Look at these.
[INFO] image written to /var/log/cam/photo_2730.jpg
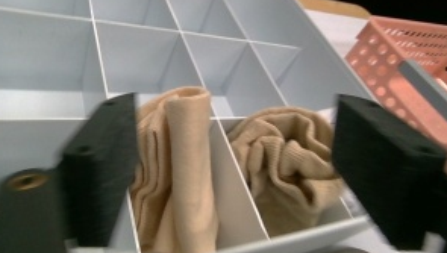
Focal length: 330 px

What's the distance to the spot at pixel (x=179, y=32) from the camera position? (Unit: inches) 9.2 inches
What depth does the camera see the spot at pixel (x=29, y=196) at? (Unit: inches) 2.4 inches
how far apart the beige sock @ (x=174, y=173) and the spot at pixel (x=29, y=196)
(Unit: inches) 3.8 inches
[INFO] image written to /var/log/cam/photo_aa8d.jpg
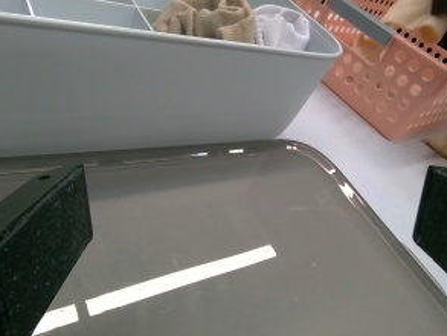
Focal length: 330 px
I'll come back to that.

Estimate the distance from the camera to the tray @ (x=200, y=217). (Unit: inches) 7.0 inches
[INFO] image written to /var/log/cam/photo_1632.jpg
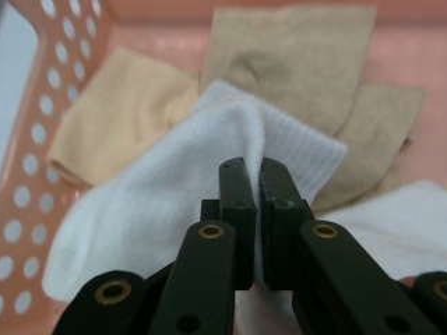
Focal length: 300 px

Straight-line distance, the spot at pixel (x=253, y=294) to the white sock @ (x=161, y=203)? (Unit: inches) 1.9 inches
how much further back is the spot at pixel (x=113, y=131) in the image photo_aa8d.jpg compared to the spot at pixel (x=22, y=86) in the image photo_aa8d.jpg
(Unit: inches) 1.6 inches
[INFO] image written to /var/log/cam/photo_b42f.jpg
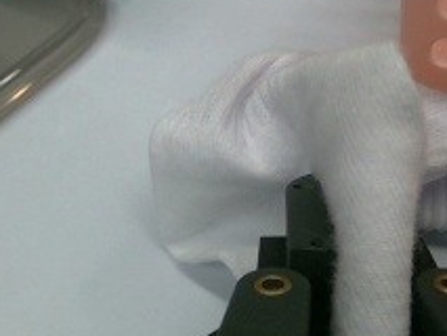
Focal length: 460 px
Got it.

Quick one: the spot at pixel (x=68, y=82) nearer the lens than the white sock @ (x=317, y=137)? No
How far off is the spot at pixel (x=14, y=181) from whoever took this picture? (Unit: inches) 6.1 inches
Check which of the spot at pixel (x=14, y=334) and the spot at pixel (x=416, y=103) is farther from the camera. The spot at pixel (x=14, y=334)
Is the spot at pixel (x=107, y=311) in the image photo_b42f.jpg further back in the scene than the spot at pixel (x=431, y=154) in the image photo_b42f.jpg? Yes
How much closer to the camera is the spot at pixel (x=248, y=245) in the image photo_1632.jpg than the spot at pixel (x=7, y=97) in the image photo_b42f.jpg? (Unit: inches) 4.0 inches
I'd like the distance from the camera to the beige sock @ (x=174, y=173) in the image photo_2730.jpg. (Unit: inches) 6.1 inches
